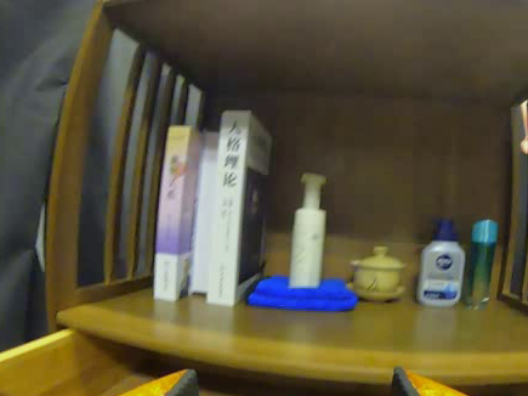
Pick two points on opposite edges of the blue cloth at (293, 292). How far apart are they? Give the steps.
True span ≈ 12.6 cm
Edges: (253, 290), (356, 297)
Span in the image = √((356 - 253)² + (297 - 290)²) = 103 px
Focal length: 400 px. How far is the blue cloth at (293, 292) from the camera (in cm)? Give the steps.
Distance = focal length · true span / span in the image = 400 · 12.6 / 103 = 48.9 cm
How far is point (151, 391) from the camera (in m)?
0.119
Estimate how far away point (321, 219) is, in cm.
54.4
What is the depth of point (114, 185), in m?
0.421
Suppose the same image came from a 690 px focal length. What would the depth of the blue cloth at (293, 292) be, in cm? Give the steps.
Distance = focal length · true span / span in the image = 690 · 12.6 / 103 = 84.4 cm
